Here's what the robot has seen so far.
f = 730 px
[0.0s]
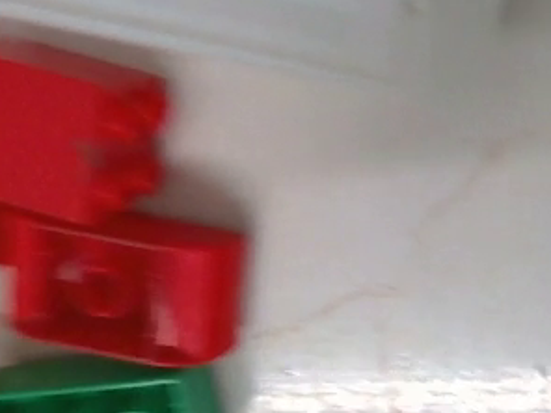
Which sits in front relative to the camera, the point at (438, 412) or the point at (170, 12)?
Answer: Comparing the point at (438, 412) with the point at (170, 12), the nearer to the camera is the point at (170, 12).
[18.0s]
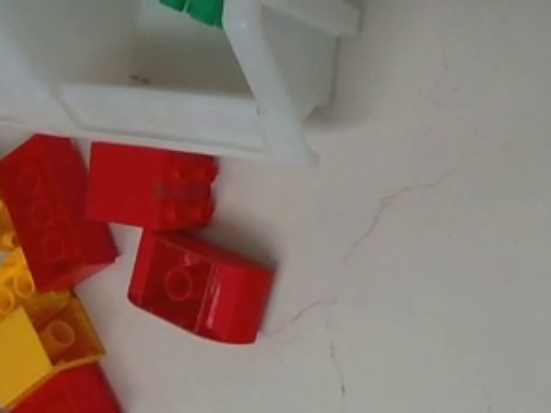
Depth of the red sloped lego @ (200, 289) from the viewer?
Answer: The distance from the camera to the red sloped lego @ (200, 289) is 29.7 cm.
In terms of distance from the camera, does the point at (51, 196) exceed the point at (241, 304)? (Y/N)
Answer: Y
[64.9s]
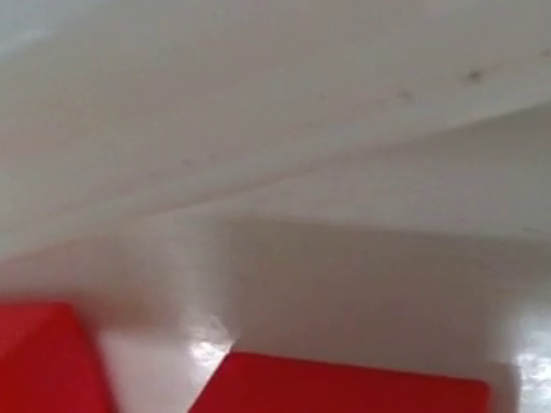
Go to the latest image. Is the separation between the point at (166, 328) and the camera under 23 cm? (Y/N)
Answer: Y
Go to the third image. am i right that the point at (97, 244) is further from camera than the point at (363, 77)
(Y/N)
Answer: Y
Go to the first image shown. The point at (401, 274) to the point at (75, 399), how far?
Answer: The vector from the point at (401, 274) to the point at (75, 399) has a length of 9.1 cm.
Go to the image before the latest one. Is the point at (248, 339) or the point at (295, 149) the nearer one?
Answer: Between the point at (248, 339) and the point at (295, 149), the one closer to the camera is the point at (295, 149).
